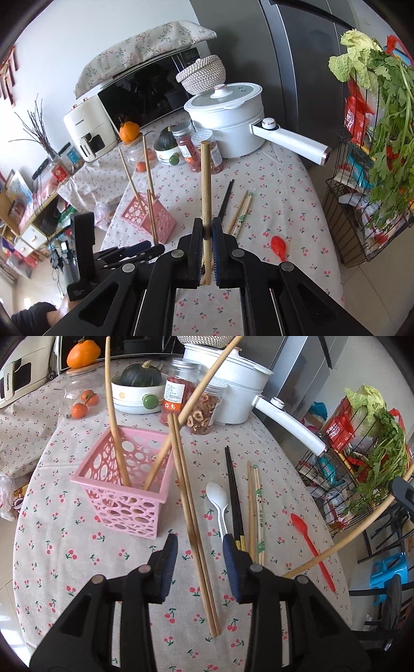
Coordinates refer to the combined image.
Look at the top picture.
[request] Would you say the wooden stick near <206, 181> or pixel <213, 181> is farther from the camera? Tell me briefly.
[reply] Farther: pixel <213, 181>
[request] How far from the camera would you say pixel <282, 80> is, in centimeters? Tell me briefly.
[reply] It's roughly 43.7 cm from the lens.
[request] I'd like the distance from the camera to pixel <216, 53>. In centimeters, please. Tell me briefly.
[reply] Roughly 68.8 cm.
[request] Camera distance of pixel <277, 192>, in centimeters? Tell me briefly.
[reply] Pixel <277, 192> sits about 34.6 cm away.
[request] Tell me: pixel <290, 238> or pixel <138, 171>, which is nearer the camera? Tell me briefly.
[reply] Looks like pixel <290, 238>.
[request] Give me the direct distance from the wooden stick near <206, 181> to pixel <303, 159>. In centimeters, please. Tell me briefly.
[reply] Approximately 71.9 cm.
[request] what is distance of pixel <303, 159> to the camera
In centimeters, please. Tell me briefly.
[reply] 65.9 cm, roughly.
